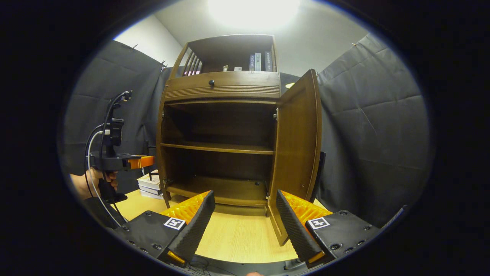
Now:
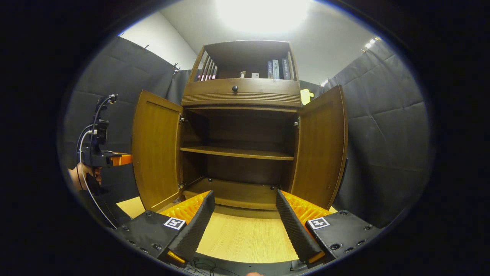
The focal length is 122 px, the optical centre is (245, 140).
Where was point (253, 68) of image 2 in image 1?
[238, 62]
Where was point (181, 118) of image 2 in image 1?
[162, 114]
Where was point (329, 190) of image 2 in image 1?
[305, 185]
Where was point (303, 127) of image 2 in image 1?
[281, 118]
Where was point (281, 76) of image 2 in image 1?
[262, 69]
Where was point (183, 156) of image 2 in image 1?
[166, 152]
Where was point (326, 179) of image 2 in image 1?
[301, 174]
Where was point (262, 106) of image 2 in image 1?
[239, 99]
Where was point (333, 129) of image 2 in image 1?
[307, 119]
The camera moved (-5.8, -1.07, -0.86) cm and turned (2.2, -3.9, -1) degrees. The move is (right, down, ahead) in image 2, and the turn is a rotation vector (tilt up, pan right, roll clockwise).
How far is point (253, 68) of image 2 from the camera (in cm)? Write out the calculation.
Same point in image 1: (238, 62)
Lens distortion: too large to triangulate
Depth by eye ~ 76.3 cm
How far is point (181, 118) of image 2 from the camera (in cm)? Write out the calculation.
Same point in image 1: (162, 114)
Lens distortion: too large to triangulate
Depth by eye ~ 51.7 cm
